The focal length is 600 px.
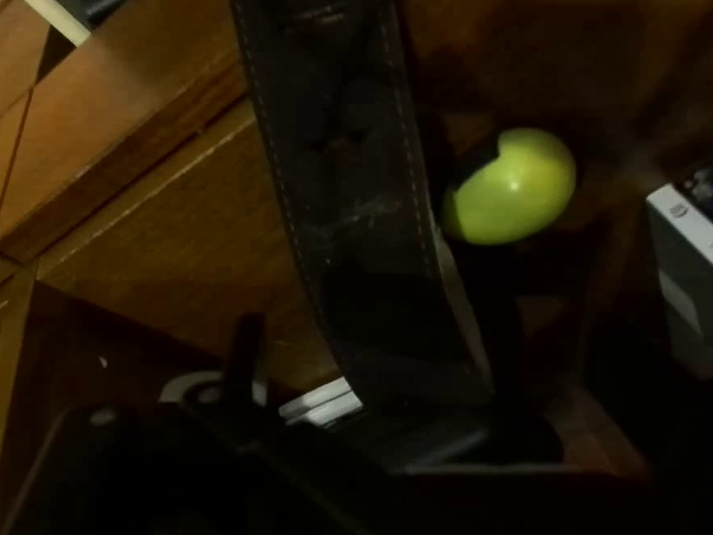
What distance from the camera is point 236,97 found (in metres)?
0.21

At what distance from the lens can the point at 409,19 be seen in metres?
0.19

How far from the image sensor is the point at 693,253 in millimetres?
260

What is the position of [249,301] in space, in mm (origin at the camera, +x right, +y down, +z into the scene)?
(-49, 15, 269)

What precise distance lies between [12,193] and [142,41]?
0.282 ft

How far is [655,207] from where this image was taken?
0.27 metres

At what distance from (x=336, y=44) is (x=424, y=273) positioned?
82 mm

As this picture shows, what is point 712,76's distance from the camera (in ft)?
0.75

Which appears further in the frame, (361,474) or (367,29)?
(367,29)

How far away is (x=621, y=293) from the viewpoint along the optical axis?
32.3 centimetres

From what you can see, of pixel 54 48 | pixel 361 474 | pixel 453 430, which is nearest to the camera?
pixel 361 474

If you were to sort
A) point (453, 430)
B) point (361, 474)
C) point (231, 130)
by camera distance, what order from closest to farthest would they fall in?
point (361, 474) < point (231, 130) < point (453, 430)

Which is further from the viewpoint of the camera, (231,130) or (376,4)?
(231,130)

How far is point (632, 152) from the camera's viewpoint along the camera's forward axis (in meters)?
0.25

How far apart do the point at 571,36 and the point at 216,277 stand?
0.531ft

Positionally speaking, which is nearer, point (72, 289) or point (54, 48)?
point (72, 289)

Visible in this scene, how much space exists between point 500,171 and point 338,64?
0.07 meters

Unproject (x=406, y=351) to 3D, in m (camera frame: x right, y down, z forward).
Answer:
(0.019, 0.032, 0.230)

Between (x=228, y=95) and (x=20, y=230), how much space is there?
10.2 centimetres

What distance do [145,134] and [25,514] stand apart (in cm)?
15.5

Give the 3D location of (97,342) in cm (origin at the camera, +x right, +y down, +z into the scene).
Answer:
(-10.9, 3.2, 24.5)

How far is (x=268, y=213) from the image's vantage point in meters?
0.23

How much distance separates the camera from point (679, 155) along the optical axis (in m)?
0.26
